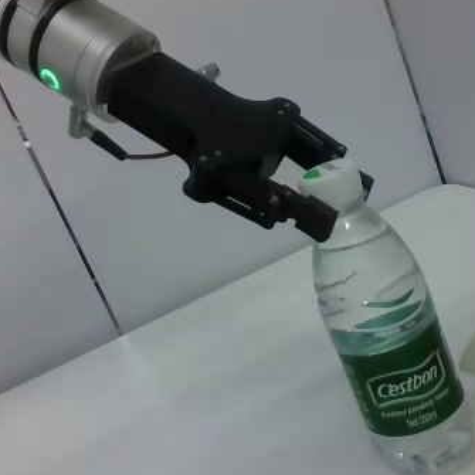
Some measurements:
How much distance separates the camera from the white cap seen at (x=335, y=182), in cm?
43.6 cm
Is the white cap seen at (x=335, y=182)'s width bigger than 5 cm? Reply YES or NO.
NO
